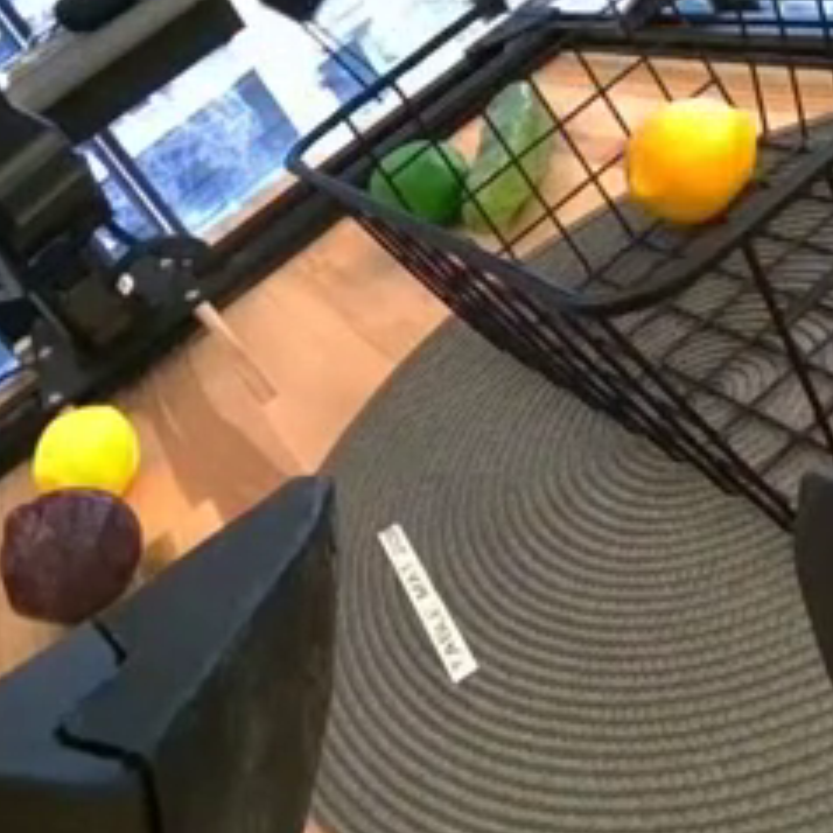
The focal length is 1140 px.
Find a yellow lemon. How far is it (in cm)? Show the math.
Location: (694, 148)
Edge pixels: (628, 161), (754, 161)
Apparent span = 754 - 628 = 126 px
Actual span: about 5.4 cm
Depth = focal length * actual span / apparent span = 1140 * 5.4 / 126 = 48.9 cm
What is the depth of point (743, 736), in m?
0.28
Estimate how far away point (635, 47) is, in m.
0.73
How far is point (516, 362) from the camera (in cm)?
50.2
